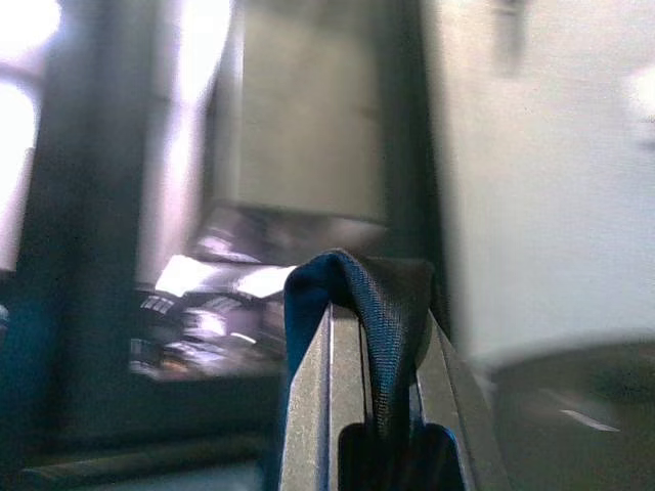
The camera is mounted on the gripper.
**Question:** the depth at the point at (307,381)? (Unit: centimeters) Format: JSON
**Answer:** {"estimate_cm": 7.3}

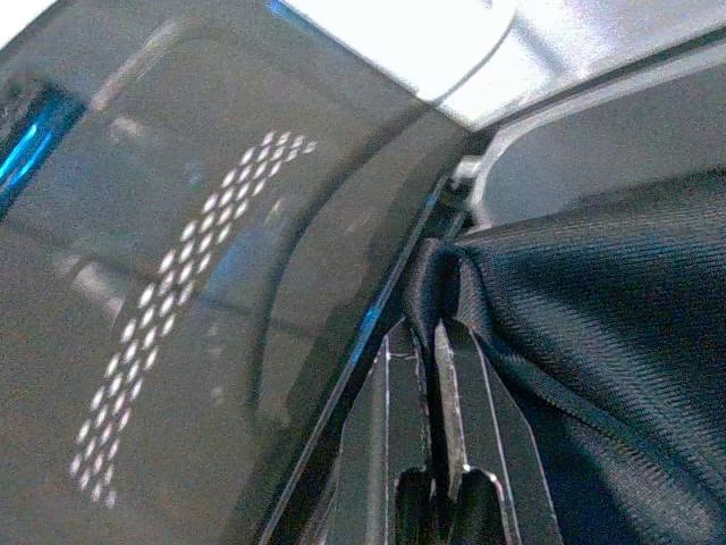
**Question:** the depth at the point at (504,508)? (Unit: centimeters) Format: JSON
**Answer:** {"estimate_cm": 5.9}

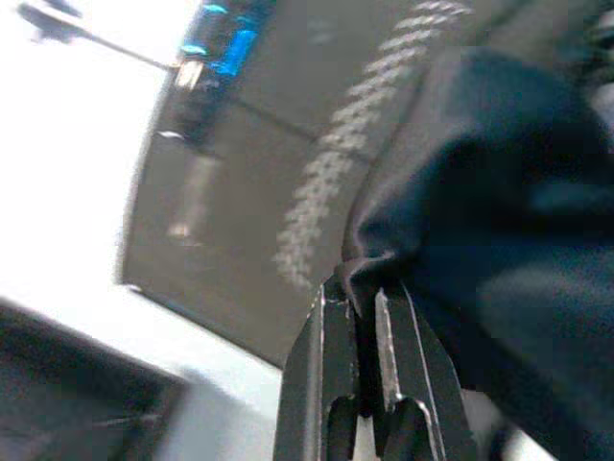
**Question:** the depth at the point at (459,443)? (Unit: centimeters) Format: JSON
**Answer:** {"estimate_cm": 6.1}

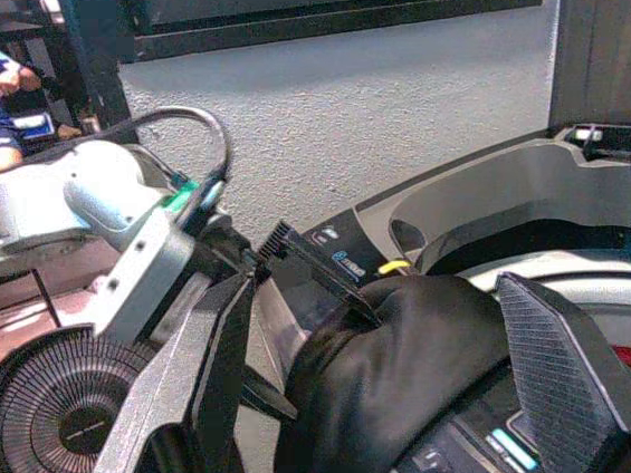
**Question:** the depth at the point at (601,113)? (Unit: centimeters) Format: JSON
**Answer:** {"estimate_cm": 43.1}

